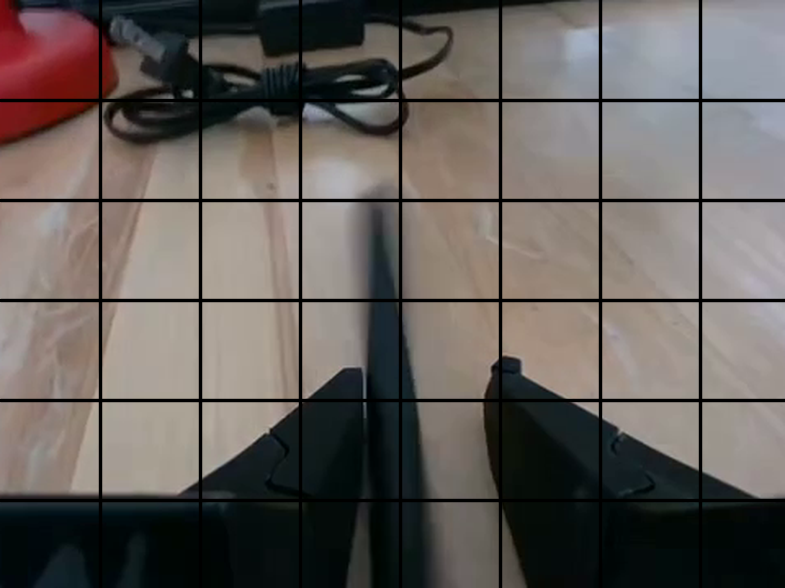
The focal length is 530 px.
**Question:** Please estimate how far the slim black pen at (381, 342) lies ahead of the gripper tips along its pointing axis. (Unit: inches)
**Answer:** Looks like 0.6 inches.

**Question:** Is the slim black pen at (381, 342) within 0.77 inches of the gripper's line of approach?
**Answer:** Yes.

